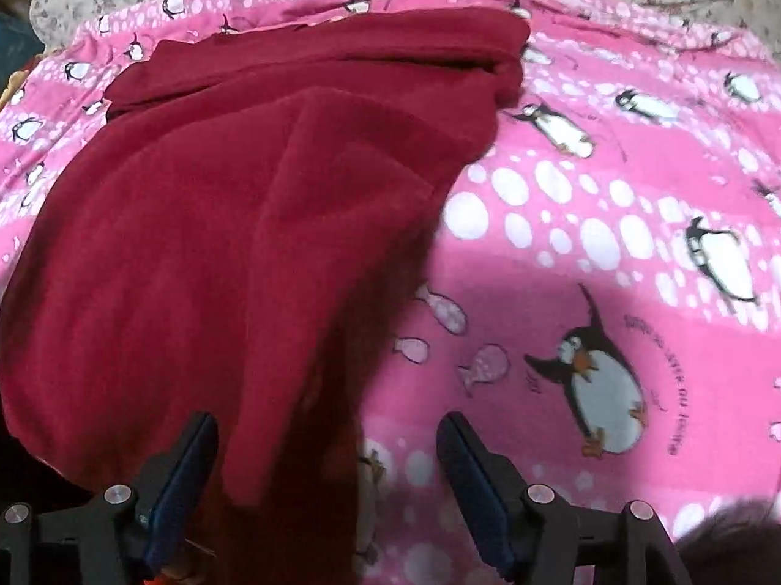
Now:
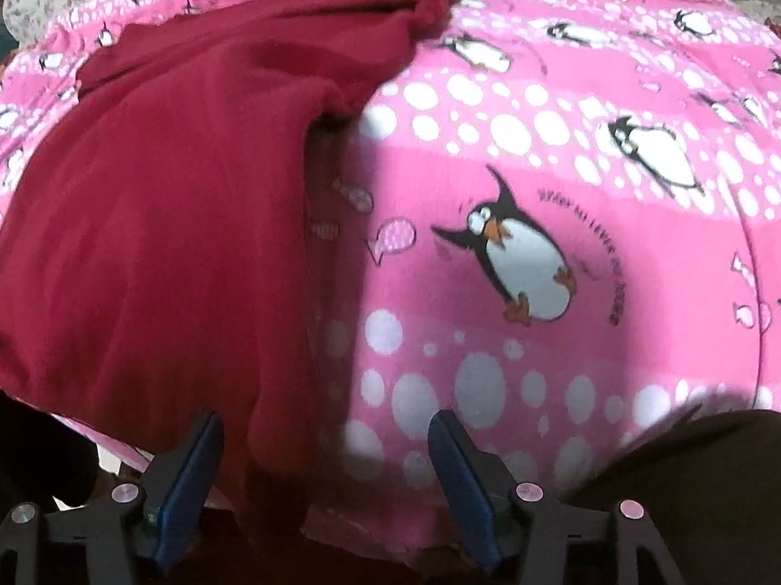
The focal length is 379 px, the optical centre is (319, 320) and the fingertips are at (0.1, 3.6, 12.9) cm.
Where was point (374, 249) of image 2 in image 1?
[466, 378]
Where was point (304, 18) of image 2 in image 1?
[370, 64]
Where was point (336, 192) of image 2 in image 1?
[422, 302]
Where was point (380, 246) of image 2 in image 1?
[472, 375]
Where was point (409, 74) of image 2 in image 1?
[495, 154]
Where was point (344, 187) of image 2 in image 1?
[433, 298]
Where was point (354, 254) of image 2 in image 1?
[443, 381]
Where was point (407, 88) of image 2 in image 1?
[495, 175]
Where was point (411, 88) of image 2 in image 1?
[500, 175]
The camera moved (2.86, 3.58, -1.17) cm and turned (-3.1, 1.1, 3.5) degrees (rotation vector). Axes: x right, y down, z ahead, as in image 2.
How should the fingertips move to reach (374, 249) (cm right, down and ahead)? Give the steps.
In image 1: (466, 378)
Lens distortion: small
With the camera's turn undone = (466, 378) rotated by (3.1, -1.1, -3.5) degrees = (459, 348)
Shift in y = 348 - 249 = 99 px
Pixels from centre = 348 - 320 = 28 px
Depth = (focal length × move down - pixels from centre × move ahead) / shift = (379 × 3.58 - 28 × (-1.17)) / 99 = (1356.82 - (-32.76)) / 99 = 1389.58 / 99 = 14.0 cm
Right of the camera = (x - centre x) × depth / focal length = (374 - 319) × 14.0 / 379 = 2.0 cm
Down from the camera = (y - centre y) × depth / focal length = (249 - 320) × 14.0 / 379 = -2.6 cm
Offset = (right, down, depth) - fingertips = (2.0, -2.6, 14.0) - (0.1, 3.6, 12.9) = (1.9, -6.2, 1.1) cm
Is that point where the fingertips would close? no
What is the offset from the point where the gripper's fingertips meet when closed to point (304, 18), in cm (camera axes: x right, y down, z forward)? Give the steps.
In image 1: (370, 64)
Lens distortion: too large to triangulate
Depth by eye ≈ 19.1 cm
Right of the camera ≈ -1.0 cm
Down from the camera ≈ -20.0 cm
Offset = (right, down, depth) - fingertips = (-1.0, -20.0, 19.1) - (0.1, 3.6, 12.9) = (-1.1, -23.6, 6.2) cm
Is that point where the fingertips would close? no
